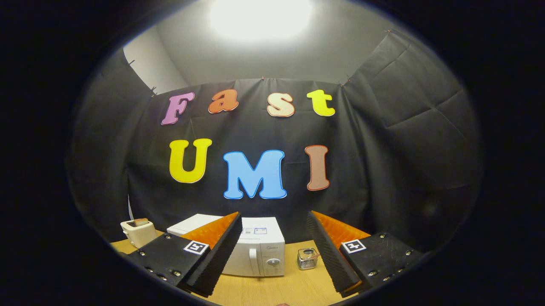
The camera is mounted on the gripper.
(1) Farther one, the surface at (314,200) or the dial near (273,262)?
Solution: The surface at (314,200).
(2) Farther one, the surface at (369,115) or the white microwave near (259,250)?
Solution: The surface at (369,115).
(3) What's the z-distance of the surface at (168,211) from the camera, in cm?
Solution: 61.6 cm.
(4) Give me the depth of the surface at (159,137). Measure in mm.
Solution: 741 mm.
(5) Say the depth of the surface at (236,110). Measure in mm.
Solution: 856 mm.
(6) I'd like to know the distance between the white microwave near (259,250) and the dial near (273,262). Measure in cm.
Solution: 6.6 cm.
